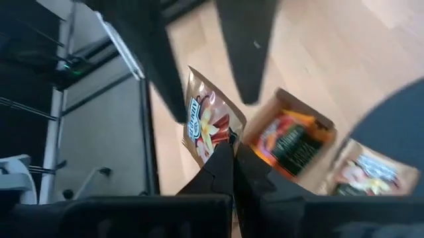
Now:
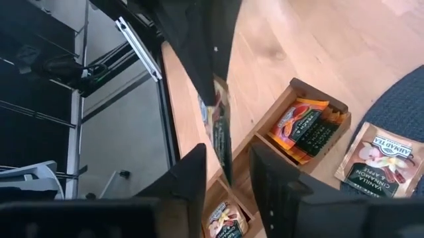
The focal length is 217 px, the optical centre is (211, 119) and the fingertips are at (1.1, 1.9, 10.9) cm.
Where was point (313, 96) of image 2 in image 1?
[299, 109]
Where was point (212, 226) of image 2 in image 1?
out of view
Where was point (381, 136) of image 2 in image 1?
[366, 156]
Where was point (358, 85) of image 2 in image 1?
[345, 100]
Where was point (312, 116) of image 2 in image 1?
[296, 131]
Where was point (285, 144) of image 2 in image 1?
[267, 159]
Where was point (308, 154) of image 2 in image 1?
[289, 172]
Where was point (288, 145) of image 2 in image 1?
[269, 161]
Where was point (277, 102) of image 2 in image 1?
[261, 113]
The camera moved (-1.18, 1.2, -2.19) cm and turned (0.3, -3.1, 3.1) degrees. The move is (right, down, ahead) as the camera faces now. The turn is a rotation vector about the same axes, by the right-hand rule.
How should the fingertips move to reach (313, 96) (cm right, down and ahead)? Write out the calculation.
In image 1: (299, 109)
Lens distortion: small
With the camera's turn undone = (299, 109) rotated by (-0.3, 3.1, -3.1) degrees = (312, 105)
Shift in y = 105 - 96 = 9 px, too small to triangulate
Depth ≈ 24.4 cm
Right of the camera = (x - centre x) · depth / focal length = (313 - 211) · 24.4 / 217 = 11.5 cm
Down from the camera = (y - centre y) · depth / focal length = (96 - 119) · 24.4 / 217 = -2.6 cm
Offset = (right, down, depth) - fingertips = (11.5, -2.6, 24.4) - (1.1, 1.9, 10.9) = (10.4, -4.5, 13.5) cm
Between the fingers? no
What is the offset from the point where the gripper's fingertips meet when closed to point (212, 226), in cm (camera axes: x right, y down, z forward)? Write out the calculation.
In image 1: out of view, so can't triangulate
Depth ≈ 27.5 cm
Right of the camera ≈ 0.2 cm
Down from the camera ≈ 13.8 cm
Offset = (right, down, depth) - fingertips = (0.2, 13.8, 27.5) - (1.1, 1.9, 10.9) = (-0.9, 11.9, 16.6) cm
Between the fingers? no
